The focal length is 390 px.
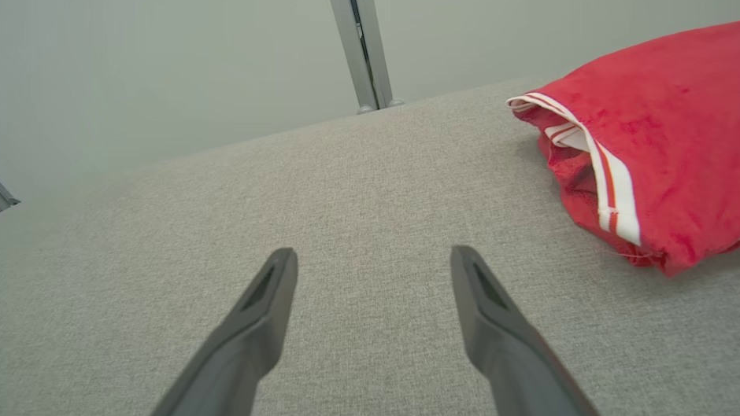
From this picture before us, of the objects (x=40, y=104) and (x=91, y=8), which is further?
(x=40, y=104)

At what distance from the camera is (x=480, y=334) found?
0.271 ft

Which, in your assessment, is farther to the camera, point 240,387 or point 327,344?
point 327,344

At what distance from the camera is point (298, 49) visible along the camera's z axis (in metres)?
0.80

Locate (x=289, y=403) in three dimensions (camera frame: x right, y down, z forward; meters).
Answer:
(-0.043, 0.104, 0.198)

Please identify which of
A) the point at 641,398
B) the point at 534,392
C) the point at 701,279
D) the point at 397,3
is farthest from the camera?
the point at 397,3

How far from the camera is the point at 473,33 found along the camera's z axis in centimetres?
76.8

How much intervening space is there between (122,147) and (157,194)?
63.5cm

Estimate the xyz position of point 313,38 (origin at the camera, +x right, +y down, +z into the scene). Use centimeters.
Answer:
(-11.4, -33.9, 78.5)

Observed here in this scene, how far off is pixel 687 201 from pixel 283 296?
207 mm

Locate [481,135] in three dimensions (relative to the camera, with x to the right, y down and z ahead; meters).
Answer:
(0.100, -0.065, 0.356)

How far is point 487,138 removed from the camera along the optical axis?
351 millimetres

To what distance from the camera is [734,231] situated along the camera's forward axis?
0.18 meters

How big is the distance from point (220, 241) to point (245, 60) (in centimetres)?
61.1

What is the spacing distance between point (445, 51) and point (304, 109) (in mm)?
322

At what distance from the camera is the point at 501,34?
76.8 centimetres

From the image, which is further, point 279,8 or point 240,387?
point 279,8

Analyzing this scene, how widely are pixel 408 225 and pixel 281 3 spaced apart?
0.65m

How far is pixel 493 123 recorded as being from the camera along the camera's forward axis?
1.223 feet

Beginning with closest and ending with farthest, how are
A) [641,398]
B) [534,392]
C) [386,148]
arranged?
1. [534,392]
2. [641,398]
3. [386,148]

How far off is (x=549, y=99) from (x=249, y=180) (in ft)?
0.92

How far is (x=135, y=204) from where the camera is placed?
41.6 centimetres

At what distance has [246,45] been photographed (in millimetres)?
791
